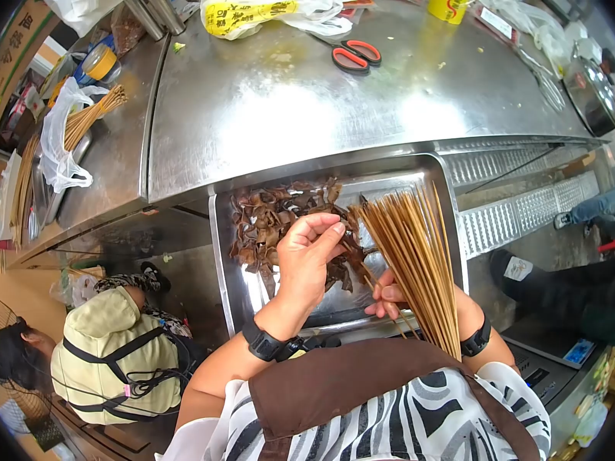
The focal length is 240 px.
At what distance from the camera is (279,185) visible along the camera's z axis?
1.216 ft

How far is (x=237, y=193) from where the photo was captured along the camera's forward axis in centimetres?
38.8

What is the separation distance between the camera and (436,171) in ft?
1.137

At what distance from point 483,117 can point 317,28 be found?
320mm

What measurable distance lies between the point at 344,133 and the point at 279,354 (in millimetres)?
295

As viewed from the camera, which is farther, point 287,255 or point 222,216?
point 222,216

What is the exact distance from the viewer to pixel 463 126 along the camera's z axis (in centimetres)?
27.0

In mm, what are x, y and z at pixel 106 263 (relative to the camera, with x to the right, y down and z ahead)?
(-1196, 209, 1018)

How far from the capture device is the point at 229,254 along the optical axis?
35.6 cm

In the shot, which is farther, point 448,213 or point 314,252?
point 448,213

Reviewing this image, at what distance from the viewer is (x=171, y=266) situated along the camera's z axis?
3.576ft

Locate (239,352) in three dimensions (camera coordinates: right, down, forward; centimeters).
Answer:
(-8.4, 15.2, 25.6)

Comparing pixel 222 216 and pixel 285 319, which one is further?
pixel 222 216

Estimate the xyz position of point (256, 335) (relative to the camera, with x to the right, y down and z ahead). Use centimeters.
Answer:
(-5.9, 12.4, 25.5)

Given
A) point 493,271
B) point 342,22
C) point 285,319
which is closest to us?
point 285,319

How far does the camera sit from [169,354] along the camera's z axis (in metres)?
0.548

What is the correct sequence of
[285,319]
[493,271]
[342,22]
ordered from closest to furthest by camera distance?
[285,319]
[342,22]
[493,271]

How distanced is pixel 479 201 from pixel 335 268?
1.152m

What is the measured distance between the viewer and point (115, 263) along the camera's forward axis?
1032mm

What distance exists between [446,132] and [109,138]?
0.593 m

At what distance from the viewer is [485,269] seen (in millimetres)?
1005

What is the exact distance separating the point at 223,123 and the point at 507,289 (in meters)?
1.476

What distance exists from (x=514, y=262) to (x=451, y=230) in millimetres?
936
